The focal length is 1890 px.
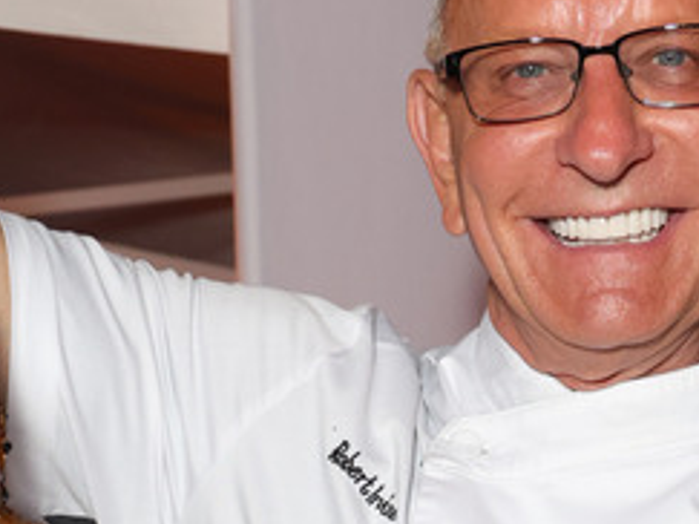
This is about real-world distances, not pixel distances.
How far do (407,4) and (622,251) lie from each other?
1243 mm

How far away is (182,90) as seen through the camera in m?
4.70

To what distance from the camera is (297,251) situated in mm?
2988

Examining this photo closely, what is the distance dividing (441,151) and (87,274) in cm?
49

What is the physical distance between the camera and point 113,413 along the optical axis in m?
1.91

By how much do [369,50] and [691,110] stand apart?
1172 millimetres

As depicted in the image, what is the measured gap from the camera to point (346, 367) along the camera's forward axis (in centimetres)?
208

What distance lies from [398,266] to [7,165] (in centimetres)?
224

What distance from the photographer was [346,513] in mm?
1976

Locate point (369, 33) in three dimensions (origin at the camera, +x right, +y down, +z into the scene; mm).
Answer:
(34, -367, 3083)

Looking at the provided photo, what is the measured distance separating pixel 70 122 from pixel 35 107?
0.43 feet

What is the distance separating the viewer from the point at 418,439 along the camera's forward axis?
207 cm

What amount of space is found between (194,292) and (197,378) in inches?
3.7

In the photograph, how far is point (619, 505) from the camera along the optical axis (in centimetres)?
198

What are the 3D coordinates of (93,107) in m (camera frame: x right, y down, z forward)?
(-0.64, -0.38, 4.81)

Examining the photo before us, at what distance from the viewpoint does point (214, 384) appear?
6.62 ft

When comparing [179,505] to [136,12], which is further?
[136,12]

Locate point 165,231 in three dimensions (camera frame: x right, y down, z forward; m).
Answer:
(-0.52, -0.08, 5.42)

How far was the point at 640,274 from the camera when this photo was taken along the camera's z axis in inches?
77.4

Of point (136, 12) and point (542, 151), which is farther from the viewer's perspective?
point (136, 12)

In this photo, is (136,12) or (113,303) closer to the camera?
(113,303)
